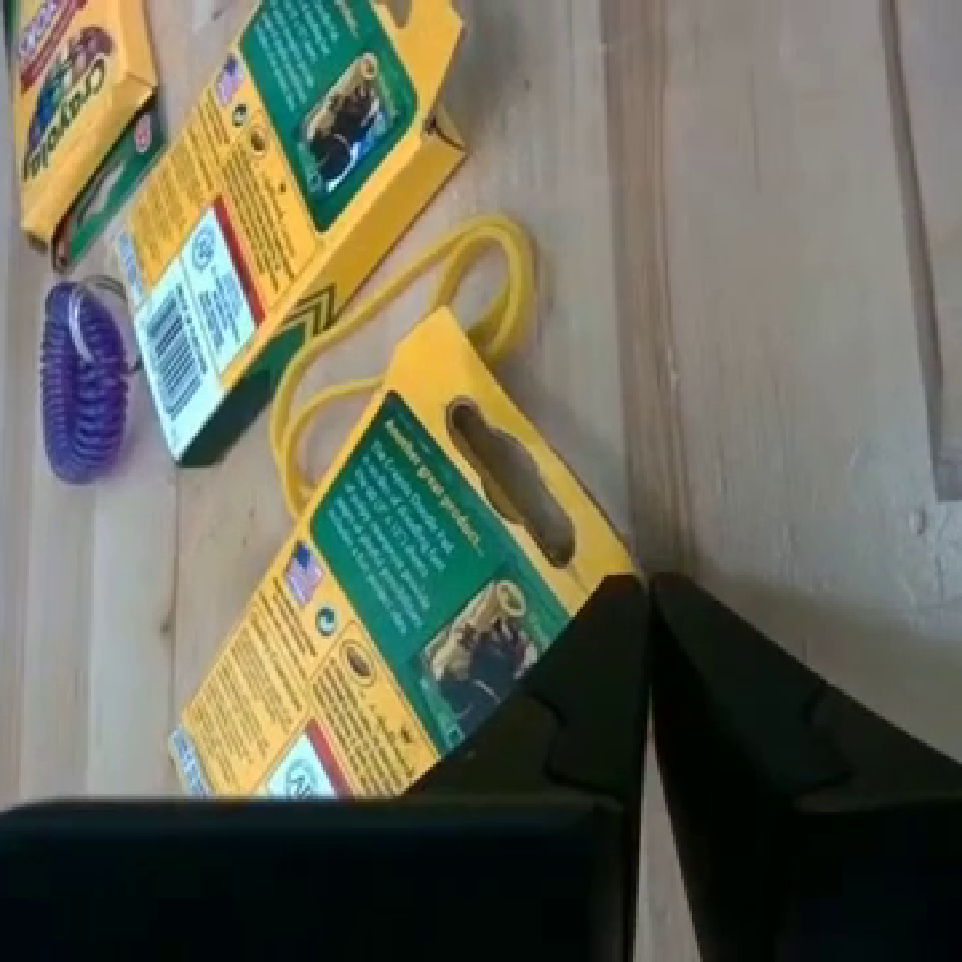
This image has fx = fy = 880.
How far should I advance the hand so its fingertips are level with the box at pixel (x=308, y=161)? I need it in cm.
Approximately 8.4 cm.
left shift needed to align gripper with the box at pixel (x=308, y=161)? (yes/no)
Yes.
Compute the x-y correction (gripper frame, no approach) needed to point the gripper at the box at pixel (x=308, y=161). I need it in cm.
Left: 6.4 cm, up: 5.4 cm.
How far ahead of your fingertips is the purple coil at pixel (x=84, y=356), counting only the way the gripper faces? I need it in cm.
Approximately 11.3 cm.
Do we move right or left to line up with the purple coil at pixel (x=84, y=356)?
Left.
